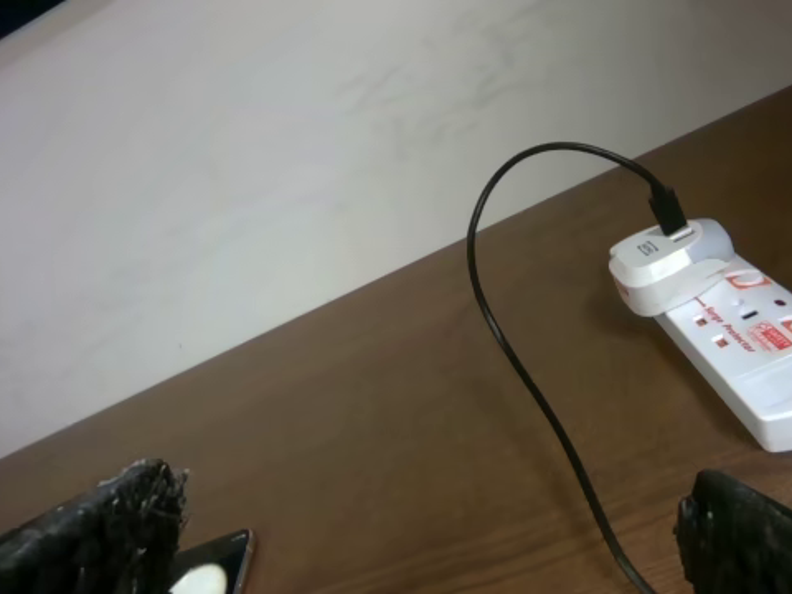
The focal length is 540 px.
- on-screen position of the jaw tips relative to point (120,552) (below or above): above
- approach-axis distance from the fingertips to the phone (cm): 17.5
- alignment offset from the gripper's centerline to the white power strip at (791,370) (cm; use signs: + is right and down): 17.2, 7.0
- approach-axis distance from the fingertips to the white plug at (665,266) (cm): 22.9
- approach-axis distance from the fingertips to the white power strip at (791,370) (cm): 15.0
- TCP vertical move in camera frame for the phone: down
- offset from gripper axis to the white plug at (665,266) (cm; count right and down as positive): 13.6, 4.6
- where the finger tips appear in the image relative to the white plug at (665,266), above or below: below
